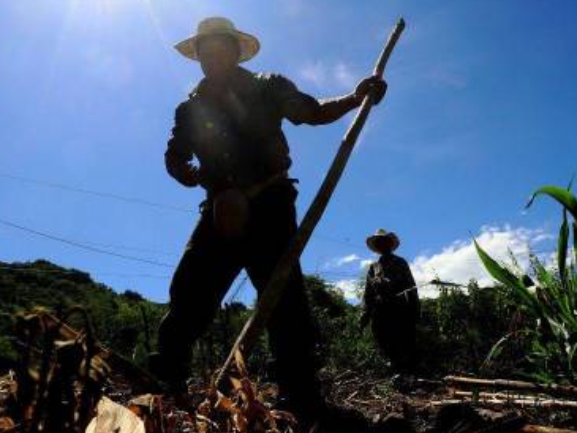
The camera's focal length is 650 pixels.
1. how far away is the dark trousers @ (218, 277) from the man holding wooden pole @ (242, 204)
Roughly 36 centimeters in a straight line.
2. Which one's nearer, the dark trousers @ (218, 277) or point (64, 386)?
point (64, 386)
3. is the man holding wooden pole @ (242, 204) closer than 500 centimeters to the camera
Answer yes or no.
Yes.
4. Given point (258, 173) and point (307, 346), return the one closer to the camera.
That would be point (307, 346).
